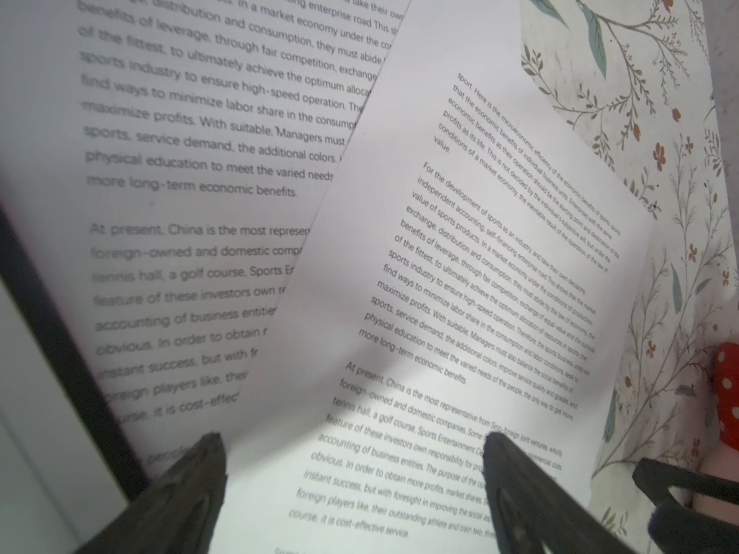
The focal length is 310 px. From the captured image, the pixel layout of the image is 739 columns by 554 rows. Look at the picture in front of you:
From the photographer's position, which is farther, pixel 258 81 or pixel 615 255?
pixel 615 255

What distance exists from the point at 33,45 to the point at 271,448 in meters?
0.127

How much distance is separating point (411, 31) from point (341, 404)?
0.144 metres

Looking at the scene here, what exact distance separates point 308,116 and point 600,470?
0.243 meters

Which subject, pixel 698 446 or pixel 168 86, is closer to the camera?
pixel 168 86

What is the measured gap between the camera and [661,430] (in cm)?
22.4

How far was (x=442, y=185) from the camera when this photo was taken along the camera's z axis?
0.136 meters

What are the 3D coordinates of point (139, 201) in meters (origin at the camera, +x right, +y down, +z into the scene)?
(-0.067, -0.020, 0.087)

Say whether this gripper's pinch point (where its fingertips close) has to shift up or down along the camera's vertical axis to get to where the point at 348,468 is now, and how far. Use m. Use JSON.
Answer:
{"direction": "down", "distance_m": 0.018}

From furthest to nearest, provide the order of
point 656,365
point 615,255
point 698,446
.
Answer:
point 698,446
point 656,365
point 615,255

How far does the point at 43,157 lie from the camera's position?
0.254 feet

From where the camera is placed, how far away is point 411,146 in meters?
0.129

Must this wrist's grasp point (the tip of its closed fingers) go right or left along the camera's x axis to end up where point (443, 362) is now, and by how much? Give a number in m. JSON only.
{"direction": "right", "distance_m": 0.036}

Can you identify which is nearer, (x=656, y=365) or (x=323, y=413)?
(x=323, y=413)

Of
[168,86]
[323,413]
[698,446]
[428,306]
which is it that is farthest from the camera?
[698,446]

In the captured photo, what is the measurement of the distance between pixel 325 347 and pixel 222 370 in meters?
0.035

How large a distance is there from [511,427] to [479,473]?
1.03 inches

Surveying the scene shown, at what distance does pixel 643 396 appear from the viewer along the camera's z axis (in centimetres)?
21.4

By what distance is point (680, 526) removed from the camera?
4.97 inches

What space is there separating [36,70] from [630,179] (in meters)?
0.284

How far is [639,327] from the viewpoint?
0.211 meters

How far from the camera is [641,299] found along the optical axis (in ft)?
0.693

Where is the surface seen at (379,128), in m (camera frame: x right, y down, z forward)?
(0.004, -0.055, 0.122)

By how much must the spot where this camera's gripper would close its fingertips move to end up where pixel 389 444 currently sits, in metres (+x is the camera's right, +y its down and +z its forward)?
(0.012, 0.013, 0.032)

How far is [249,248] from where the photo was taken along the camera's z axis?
10.1 centimetres

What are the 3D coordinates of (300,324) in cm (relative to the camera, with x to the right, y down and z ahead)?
(-2.5, 1.6, 10.9)

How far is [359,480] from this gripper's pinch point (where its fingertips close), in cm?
3.5
